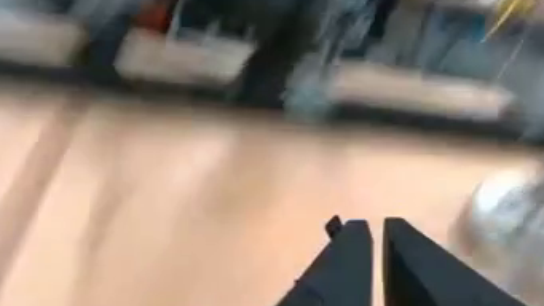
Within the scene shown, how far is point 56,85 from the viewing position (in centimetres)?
51.6

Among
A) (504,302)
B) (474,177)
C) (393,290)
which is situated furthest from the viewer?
(474,177)

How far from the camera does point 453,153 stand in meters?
0.56

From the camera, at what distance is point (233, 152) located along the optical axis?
1.587ft

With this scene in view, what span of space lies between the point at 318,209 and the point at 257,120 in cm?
15.1

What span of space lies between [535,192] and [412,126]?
192mm

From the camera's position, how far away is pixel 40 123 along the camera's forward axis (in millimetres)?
471

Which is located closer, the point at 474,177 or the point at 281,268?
the point at 281,268

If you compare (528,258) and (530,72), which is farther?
(530,72)

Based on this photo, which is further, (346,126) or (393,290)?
(346,126)

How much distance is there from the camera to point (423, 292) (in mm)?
70

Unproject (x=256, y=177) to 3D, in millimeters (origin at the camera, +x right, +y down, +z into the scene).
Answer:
(-13, 22, 454)

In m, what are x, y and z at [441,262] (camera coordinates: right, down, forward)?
(0.027, 0.017, 0.078)

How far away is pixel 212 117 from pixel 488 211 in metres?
0.28

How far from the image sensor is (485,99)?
68.5 centimetres

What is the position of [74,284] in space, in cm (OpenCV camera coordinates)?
(-11.9, 8.0, 32.3)

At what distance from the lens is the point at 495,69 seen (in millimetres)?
3473

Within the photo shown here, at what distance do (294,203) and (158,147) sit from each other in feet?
0.44

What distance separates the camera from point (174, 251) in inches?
14.24

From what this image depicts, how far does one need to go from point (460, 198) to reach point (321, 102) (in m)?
0.18

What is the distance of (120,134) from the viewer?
1.567 ft

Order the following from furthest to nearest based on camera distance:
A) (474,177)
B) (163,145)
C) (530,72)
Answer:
1. (530,72)
2. (474,177)
3. (163,145)

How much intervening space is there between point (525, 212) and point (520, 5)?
2.00 meters
